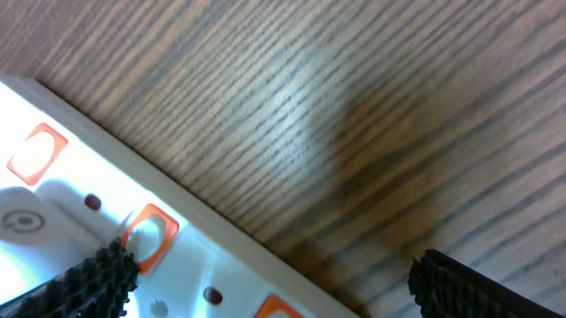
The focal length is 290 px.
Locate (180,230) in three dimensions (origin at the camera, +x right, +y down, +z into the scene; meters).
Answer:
(-0.035, 0.026, 0.101)

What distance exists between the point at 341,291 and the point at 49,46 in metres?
0.16

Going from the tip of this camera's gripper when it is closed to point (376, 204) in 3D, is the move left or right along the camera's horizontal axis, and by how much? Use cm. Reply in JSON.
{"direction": "right", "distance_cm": 3.5}

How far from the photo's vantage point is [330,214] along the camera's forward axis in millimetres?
109

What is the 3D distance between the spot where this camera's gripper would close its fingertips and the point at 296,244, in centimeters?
2.0

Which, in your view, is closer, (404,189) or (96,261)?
(96,261)

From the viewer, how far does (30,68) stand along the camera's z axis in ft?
0.43

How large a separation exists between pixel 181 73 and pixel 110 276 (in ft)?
0.25

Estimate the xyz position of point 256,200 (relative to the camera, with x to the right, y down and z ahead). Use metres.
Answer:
(-0.009, 0.017, 0.115)

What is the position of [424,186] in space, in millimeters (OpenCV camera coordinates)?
(51, 10, 100)

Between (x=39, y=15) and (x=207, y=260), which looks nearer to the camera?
(x=207, y=260)

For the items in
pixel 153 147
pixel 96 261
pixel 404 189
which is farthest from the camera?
pixel 153 147

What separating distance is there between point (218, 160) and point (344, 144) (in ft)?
0.16

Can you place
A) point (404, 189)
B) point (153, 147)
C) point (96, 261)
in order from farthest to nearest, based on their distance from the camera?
point (153, 147) → point (404, 189) → point (96, 261)

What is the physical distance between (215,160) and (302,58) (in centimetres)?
5.2

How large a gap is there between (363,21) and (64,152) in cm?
11.8

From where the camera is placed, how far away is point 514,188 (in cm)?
9.4

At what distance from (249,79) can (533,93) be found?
9.4 cm

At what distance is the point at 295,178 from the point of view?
0.361ft

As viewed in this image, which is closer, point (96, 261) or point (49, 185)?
point (96, 261)

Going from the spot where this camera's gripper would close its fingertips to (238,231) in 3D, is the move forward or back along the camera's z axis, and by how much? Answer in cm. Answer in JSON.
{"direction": "forward", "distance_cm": 1.8}

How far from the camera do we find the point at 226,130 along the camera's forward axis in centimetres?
11.4

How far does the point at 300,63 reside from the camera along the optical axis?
4.12 inches

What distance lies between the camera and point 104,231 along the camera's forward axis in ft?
0.33

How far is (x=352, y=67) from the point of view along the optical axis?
101 millimetres

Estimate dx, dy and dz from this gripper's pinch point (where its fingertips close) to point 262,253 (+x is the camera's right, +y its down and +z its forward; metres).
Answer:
(-0.007, 0.002, 0.015)

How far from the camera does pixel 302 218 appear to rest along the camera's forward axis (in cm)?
11.1
